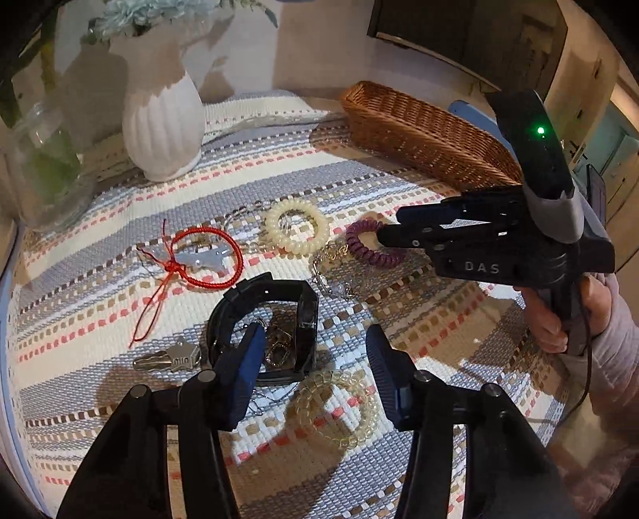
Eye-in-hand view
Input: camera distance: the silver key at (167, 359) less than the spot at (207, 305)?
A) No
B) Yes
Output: B
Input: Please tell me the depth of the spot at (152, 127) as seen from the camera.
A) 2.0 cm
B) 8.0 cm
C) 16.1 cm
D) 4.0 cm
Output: C
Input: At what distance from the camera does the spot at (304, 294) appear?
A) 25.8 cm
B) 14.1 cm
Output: B
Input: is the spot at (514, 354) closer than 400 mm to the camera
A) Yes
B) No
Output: A
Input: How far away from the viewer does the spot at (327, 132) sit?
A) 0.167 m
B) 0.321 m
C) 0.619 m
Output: B
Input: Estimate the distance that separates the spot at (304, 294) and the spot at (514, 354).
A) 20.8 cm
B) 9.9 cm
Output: A
